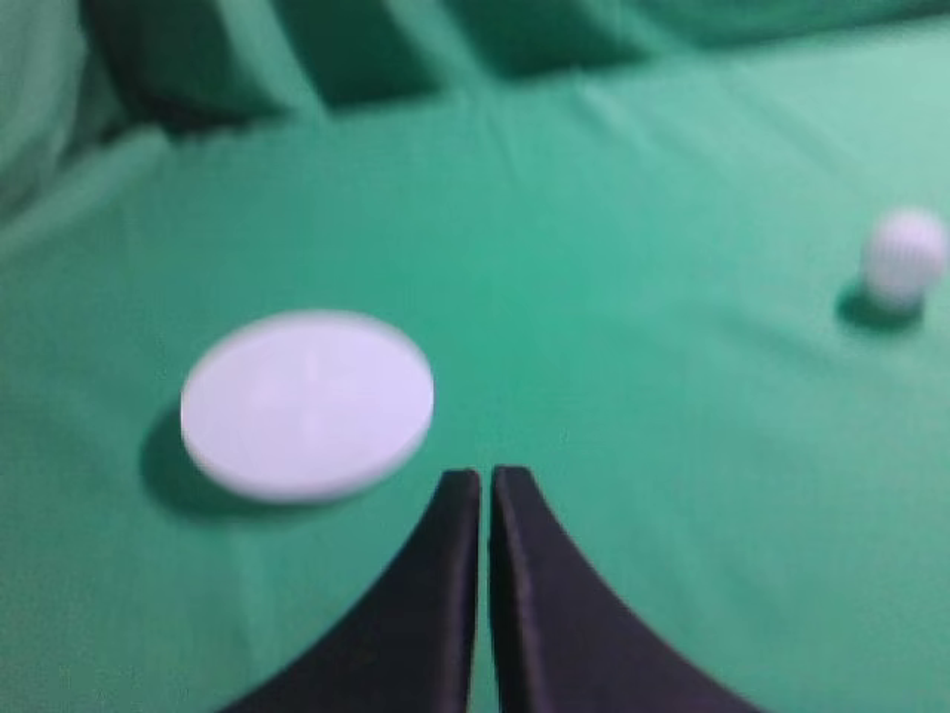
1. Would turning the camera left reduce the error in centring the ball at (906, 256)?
no
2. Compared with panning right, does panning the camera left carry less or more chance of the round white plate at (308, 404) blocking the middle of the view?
more
